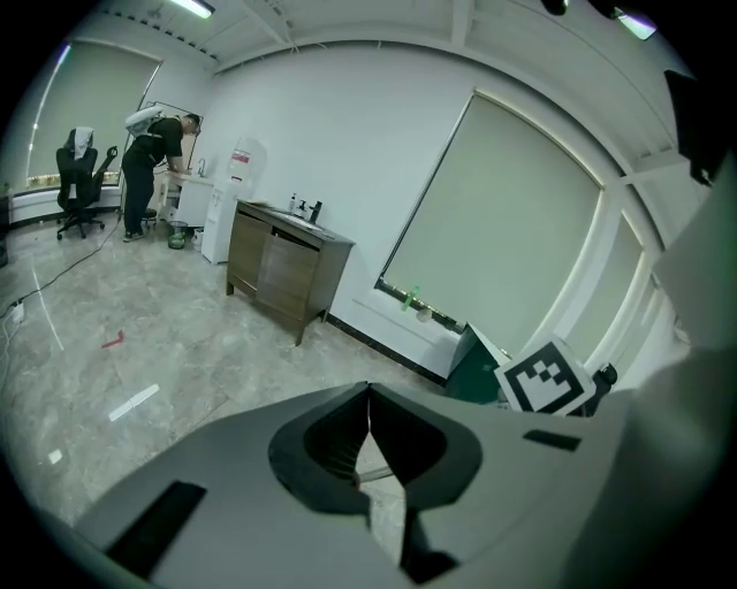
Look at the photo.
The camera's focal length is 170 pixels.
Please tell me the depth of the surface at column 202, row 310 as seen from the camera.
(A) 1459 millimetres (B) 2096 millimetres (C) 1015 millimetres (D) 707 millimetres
C
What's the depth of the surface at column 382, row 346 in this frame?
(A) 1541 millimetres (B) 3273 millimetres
A
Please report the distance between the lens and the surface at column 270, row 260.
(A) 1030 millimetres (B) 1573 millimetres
A
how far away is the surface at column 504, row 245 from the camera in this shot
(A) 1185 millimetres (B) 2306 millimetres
A
